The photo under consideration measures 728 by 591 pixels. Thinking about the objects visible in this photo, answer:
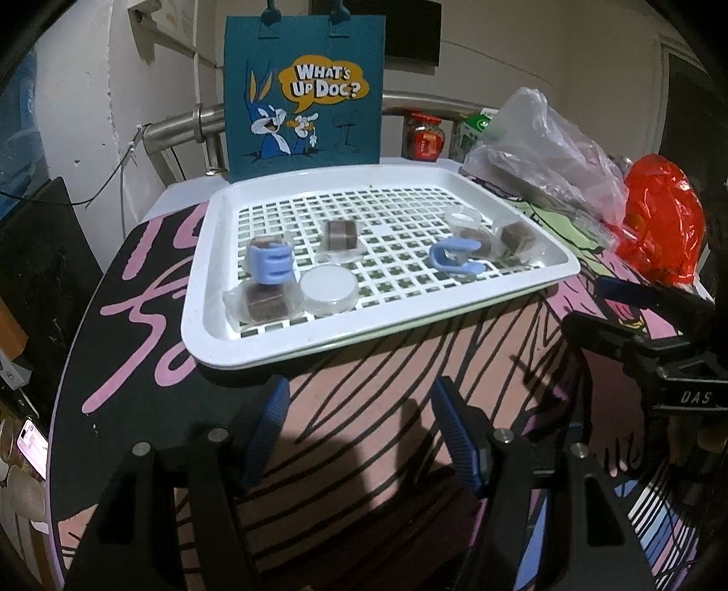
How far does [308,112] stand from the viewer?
36.3 cm

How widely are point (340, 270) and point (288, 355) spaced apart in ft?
0.263

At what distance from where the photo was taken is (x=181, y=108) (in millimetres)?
502

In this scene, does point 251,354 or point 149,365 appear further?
point 149,365

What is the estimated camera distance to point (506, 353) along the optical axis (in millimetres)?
170

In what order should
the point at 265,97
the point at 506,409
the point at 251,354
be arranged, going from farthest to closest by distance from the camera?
1. the point at 265,97
2. the point at 506,409
3. the point at 251,354

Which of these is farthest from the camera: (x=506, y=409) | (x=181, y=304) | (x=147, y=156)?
(x=147, y=156)

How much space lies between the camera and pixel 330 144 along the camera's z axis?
0.407 meters

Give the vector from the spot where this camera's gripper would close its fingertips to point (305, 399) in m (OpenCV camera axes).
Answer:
(-0.029, 0.016, 0.014)

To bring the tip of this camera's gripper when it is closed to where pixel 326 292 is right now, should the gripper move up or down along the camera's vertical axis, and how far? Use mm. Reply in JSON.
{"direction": "up", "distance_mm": 44}

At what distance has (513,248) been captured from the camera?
0.200 meters

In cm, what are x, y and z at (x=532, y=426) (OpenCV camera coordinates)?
(10.1, 7.0, 13.1)

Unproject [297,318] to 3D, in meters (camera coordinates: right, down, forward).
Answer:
(-0.039, 0.007, 0.170)

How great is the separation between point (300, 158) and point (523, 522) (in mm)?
487

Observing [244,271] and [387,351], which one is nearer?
[387,351]

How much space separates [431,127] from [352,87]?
19.2 cm

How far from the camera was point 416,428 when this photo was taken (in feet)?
0.440

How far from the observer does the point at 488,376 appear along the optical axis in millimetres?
158

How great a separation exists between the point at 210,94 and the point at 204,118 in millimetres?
864

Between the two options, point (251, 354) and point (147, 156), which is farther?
point (147, 156)

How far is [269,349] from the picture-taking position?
123 millimetres

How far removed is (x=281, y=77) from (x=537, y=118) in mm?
405

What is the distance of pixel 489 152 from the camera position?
397 millimetres

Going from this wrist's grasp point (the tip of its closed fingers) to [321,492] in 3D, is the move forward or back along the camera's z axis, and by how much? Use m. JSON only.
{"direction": "back", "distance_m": 0.022}

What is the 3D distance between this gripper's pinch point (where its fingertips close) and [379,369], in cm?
3.2

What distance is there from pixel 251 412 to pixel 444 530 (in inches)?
3.99

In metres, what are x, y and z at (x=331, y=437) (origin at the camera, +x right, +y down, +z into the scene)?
(-0.015, 0.066, 0.129)
